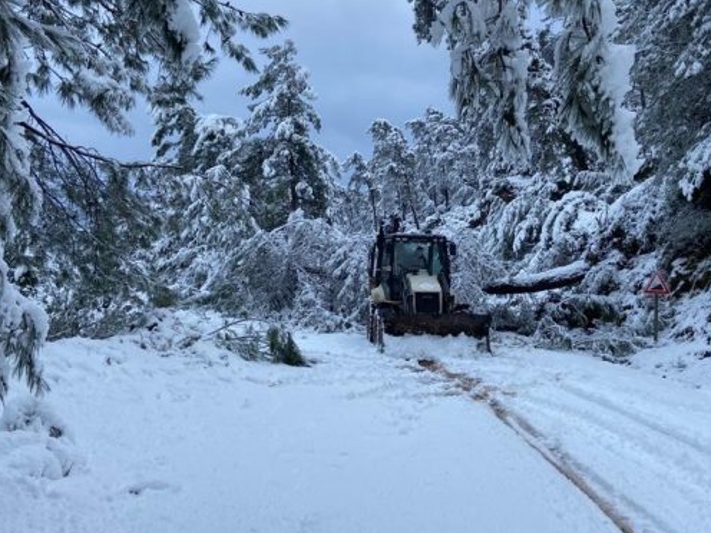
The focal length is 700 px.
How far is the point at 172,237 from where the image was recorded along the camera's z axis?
10.2m

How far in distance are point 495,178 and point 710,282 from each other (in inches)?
420

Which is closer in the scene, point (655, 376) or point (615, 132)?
point (615, 132)

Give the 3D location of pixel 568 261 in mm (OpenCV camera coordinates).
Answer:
(5973, -140, 19382)

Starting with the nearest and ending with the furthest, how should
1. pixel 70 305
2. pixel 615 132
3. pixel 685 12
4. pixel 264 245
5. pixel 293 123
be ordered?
pixel 615 132 < pixel 70 305 < pixel 685 12 < pixel 264 245 < pixel 293 123

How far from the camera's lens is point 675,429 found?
254 inches

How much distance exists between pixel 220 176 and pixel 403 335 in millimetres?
4658

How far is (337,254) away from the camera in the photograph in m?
20.4

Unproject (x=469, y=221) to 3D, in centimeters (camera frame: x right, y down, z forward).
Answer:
(462, -183, 2827)

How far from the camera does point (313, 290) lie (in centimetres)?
2031

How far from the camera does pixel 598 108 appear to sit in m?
3.80

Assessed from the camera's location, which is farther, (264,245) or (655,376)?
(264,245)

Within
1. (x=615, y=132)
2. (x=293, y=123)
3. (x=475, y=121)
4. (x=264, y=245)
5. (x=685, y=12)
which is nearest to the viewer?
(x=615, y=132)

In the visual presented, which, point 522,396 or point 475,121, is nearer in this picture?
point 475,121

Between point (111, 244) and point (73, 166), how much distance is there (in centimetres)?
130

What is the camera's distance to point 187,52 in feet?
15.5

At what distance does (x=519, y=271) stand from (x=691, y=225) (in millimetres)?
6091

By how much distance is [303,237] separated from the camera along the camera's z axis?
68.5 ft

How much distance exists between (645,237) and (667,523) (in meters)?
13.1

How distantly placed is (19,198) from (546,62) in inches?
844

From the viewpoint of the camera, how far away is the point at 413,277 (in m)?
15.5

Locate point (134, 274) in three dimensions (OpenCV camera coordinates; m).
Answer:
(-2.60, 0.09, 8.55)

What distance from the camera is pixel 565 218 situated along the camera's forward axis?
61.8 feet
